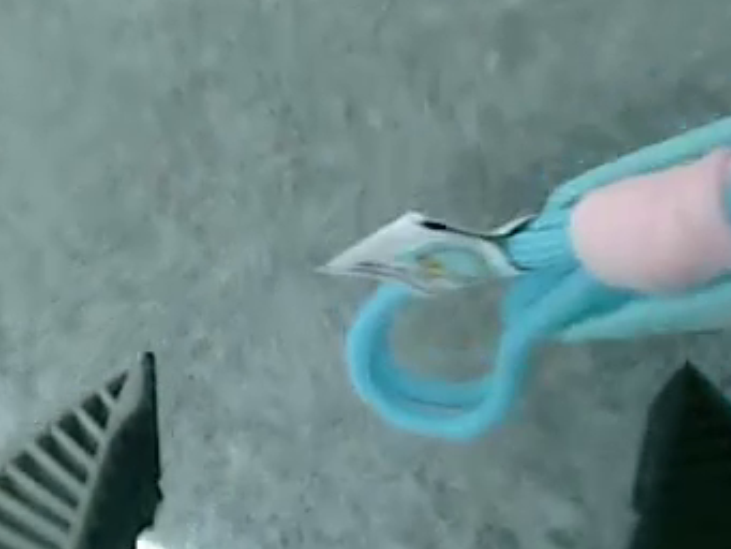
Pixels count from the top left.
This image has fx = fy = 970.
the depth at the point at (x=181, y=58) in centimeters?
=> 37.2 cm
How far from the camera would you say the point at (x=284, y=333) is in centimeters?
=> 32.7 cm
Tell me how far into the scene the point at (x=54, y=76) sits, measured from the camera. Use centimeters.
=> 38.6 cm
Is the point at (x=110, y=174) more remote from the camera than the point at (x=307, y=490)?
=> yes
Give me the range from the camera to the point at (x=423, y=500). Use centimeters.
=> 30.1 cm
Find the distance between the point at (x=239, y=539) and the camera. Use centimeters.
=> 31.1 cm
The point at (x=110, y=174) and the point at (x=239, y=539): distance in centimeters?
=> 14.6 cm
